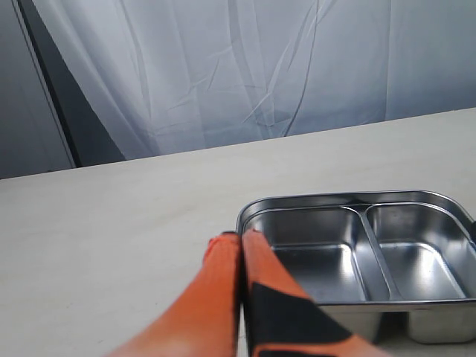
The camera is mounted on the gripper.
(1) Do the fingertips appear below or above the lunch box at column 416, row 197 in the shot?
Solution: below
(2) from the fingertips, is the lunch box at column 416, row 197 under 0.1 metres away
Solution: no
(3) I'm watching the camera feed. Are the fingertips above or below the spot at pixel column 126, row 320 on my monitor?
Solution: above
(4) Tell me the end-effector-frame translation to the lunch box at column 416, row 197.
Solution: 0.190 metres to the right, 0.102 metres down, 0.255 metres forward
